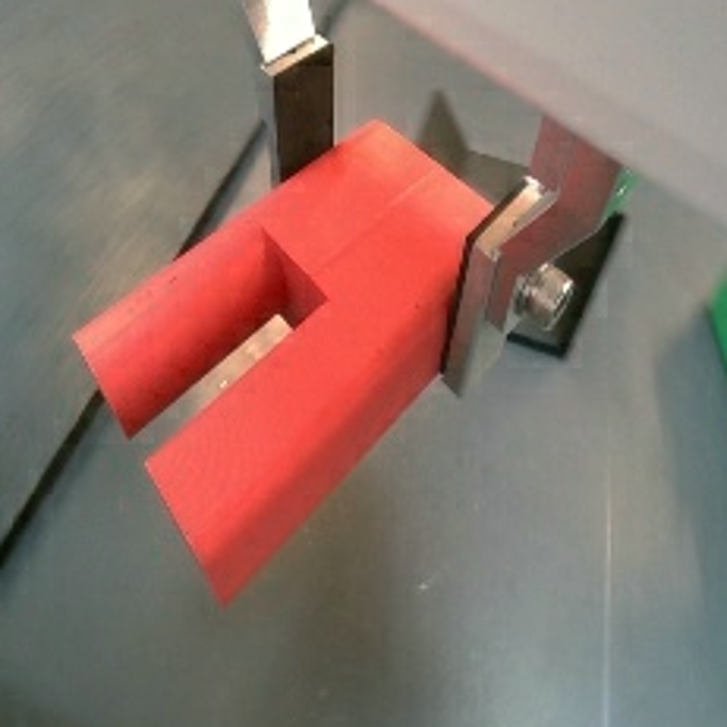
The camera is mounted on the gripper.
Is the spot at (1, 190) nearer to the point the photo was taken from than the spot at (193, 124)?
yes

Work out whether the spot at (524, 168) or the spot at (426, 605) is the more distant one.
the spot at (524, 168)

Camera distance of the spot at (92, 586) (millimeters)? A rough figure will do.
~203mm

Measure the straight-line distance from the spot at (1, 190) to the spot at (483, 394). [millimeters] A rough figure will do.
~248mm

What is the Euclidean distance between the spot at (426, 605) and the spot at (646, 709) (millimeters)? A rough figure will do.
~89mm

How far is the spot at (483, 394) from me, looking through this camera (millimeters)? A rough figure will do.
~262mm

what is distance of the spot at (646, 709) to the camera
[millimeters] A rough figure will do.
~193mm

